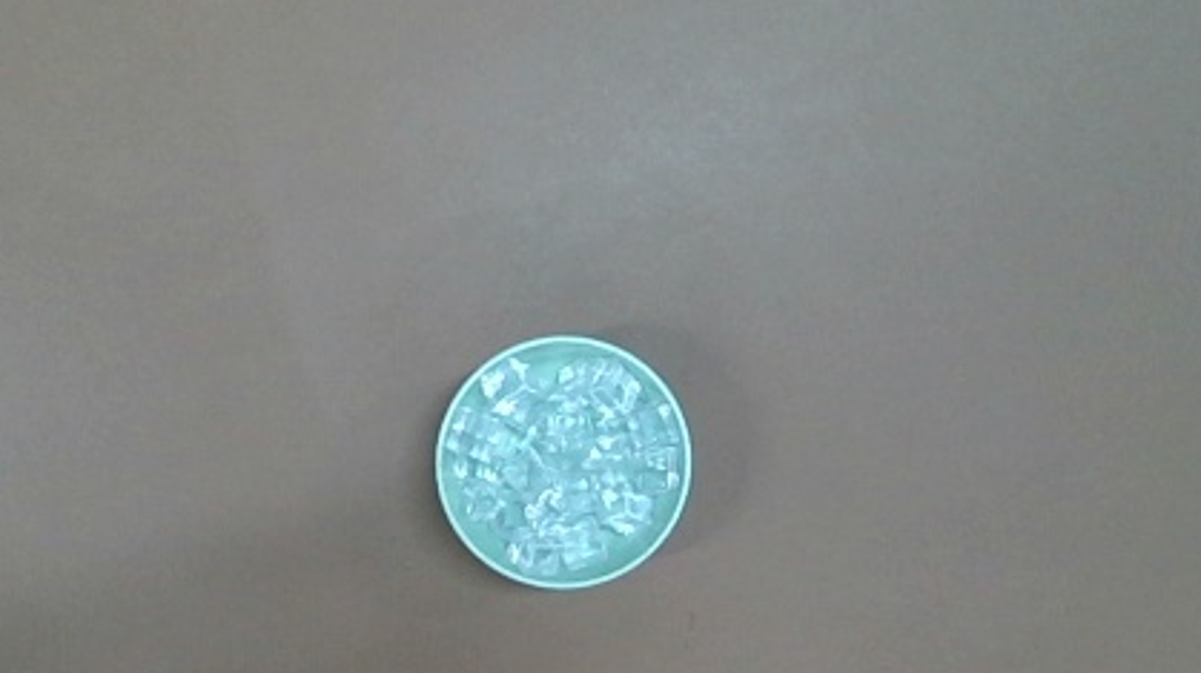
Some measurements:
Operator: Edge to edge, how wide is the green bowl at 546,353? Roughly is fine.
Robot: Around 0.14 meters, I'd say.
